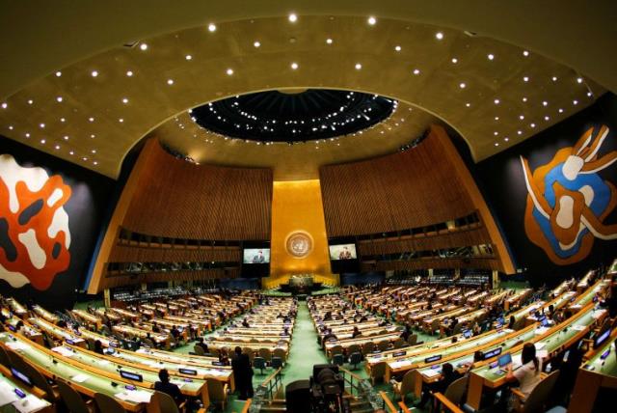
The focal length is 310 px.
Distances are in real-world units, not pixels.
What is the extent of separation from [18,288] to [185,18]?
16936 millimetres

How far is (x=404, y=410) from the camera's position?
3891 mm

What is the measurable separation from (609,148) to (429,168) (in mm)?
11005

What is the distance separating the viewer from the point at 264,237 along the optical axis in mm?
29859

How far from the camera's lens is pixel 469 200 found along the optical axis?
20734 millimetres

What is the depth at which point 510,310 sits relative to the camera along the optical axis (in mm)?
12523

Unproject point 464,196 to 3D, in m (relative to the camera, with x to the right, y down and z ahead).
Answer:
(10.54, -0.69, 21.22)

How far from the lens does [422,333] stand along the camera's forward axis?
1253 cm

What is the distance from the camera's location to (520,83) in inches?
513

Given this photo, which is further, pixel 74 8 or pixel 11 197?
pixel 11 197

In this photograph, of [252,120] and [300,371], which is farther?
[252,120]

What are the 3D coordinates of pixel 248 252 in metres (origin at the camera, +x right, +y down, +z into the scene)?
(-5.65, 4.30, 29.41)

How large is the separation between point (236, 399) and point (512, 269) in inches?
716

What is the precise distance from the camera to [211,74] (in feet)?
42.3

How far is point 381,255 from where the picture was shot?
28484mm

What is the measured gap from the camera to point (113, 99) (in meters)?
13.4

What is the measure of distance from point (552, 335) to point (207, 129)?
70.2ft

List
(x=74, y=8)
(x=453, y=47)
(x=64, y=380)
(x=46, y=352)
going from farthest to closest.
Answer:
1. (x=453, y=47)
2. (x=46, y=352)
3. (x=64, y=380)
4. (x=74, y=8)

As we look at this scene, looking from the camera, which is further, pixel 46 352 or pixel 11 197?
pixel 11 197

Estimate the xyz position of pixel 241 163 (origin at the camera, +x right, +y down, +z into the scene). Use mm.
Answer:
(-6117, -3916, 28609)

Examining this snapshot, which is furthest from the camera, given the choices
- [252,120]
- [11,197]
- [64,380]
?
[252,120]

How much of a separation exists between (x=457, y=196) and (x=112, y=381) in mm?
21908

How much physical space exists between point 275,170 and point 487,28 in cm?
2792
